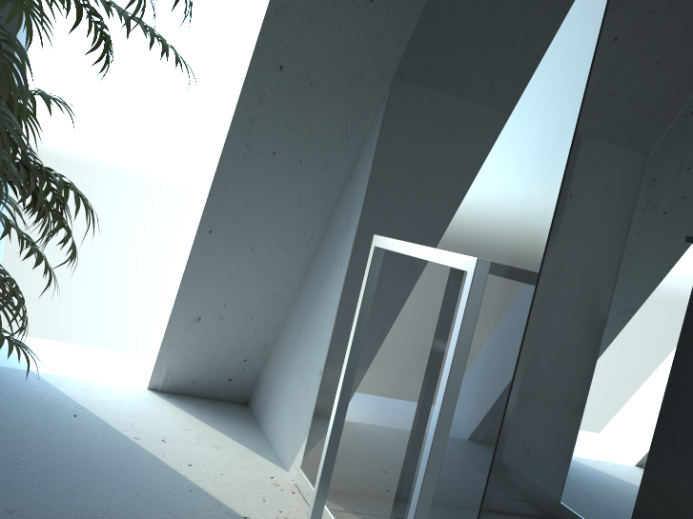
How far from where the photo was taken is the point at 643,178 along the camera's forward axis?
3014 millimetres

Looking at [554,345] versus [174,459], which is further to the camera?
[554,345]

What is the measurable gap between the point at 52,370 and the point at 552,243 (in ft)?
6.88

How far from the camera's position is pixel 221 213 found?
3036 millimetres

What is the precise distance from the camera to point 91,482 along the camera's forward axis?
2.38m

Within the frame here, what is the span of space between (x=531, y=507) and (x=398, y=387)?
122 cm

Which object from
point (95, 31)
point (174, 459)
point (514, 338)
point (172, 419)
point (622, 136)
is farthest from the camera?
point (172, 419)

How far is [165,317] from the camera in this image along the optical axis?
3.50 m

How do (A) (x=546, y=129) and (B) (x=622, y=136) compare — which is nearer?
(A) (x=546, y=129)

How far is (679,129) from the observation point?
114 inches

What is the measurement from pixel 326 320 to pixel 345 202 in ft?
1.36

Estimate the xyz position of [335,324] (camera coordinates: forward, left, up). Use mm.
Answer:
(2744, 37, -211)

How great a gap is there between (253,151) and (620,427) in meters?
1.56

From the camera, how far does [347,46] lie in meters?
2.65

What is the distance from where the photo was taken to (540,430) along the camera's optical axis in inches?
118

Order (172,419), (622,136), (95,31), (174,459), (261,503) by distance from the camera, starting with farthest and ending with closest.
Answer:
(172,419), (622,136), (174,459), (261,503), (95,31)

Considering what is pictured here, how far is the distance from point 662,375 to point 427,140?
1129 millimetres

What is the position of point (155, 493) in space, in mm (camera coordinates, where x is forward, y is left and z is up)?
(2403, 543, -669)

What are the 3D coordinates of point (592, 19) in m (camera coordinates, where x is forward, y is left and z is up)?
(1.60, -0.46, 0.45)

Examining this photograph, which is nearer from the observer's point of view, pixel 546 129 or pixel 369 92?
pixel 546 129

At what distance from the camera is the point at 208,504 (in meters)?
2.41

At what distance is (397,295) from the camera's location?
2256mm

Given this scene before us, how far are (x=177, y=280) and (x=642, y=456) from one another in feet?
6.02
